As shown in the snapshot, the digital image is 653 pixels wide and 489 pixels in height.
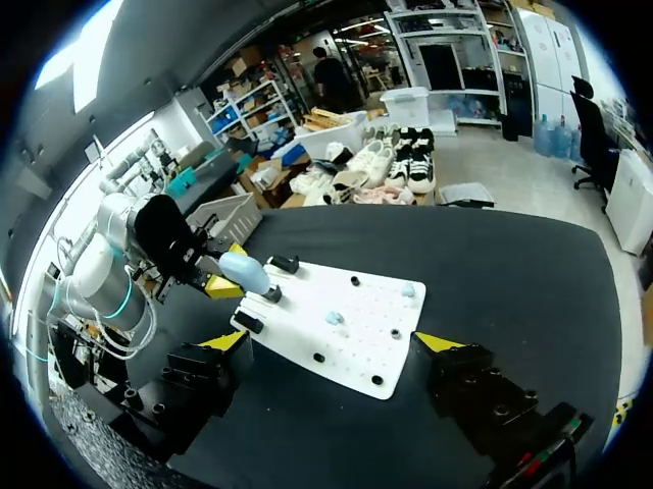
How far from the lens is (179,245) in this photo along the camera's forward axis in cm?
21.8

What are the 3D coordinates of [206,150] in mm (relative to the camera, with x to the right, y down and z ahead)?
(-1991, -1694, 2725)

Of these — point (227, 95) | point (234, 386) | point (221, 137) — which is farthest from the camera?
point (221, 137)

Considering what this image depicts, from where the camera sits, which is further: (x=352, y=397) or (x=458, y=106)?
(x=458, y=106)

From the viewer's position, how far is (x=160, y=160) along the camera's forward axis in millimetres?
1025

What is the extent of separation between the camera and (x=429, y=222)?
34.4 centimetres

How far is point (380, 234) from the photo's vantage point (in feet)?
1.21

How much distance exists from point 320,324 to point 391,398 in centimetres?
14.0

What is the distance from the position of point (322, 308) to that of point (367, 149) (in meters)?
0.87

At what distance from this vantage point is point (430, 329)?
23.3 centimetres

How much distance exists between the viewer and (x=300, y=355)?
267 millimetres

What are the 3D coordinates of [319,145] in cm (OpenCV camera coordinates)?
(-6.5, -64.5, 113.3)

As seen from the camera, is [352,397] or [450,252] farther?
[450,252]

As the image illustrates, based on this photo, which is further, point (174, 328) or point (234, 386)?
point (174, 328)

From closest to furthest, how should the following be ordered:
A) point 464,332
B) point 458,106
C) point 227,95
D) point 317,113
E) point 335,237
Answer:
point 464,332, point 335,237, point 317,113, point 458,106, point 227,95

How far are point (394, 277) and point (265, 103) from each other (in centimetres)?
379.4

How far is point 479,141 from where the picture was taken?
5.930 ft

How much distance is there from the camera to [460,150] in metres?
1.81

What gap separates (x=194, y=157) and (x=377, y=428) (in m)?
3.78

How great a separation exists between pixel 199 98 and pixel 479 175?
5.43 metres

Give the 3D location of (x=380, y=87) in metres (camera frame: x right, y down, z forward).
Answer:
(1.178, -4.076, 3.913)

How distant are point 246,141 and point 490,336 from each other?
4.27 metres

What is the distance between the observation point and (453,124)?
1.02 metres
